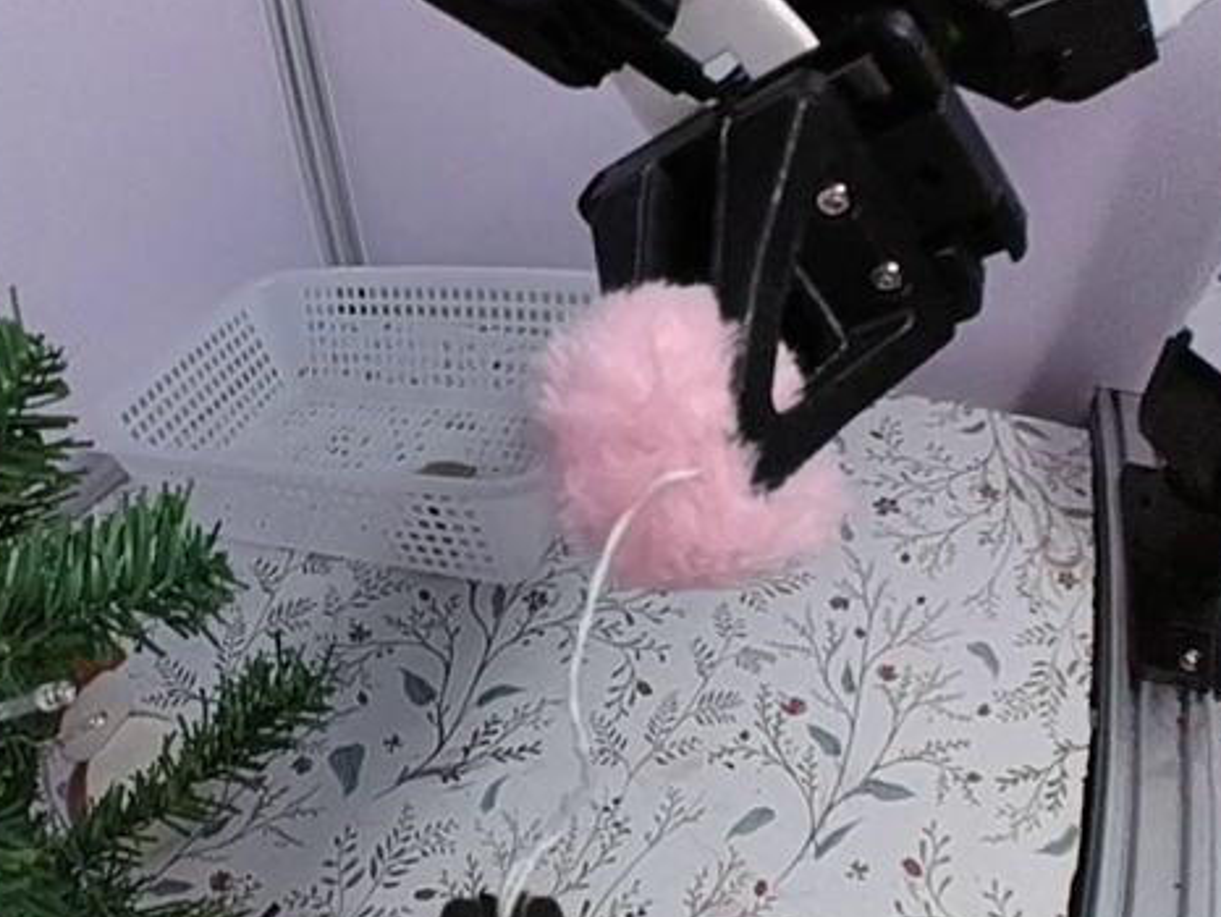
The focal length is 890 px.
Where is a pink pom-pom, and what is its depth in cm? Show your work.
Position in the image: (638, 381)
Endpoints: (575, 324), (761, 577)
Size in the image = sqrt((761 - 575)^2 + (577 - 324)^2) = 314 px
Actual size ≈ 5.4 cm
Depth = focal length * actual size / size in the image = 890 * 5.4 / 314 = 15.3 cm
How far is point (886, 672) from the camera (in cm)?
43.8
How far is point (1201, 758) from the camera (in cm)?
34.5
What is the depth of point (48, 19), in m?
0.566
